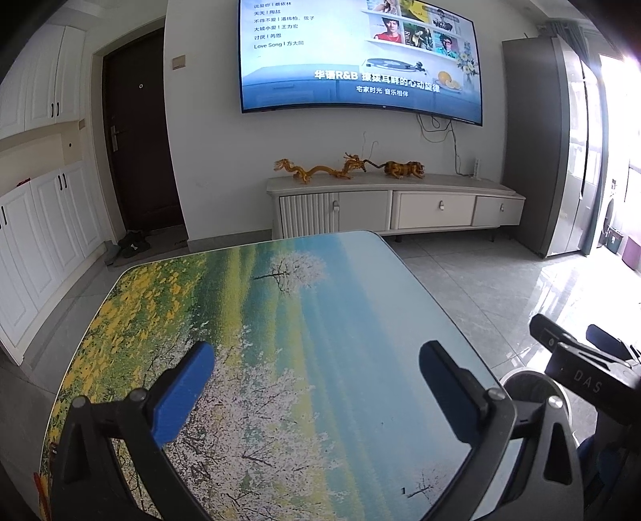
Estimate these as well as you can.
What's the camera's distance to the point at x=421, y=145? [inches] 52.9
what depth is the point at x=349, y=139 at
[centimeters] 126.5
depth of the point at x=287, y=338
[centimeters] 28.5
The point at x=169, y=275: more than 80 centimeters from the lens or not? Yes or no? no
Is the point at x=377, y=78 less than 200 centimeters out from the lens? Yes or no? yes
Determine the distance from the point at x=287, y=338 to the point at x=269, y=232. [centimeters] 130.6
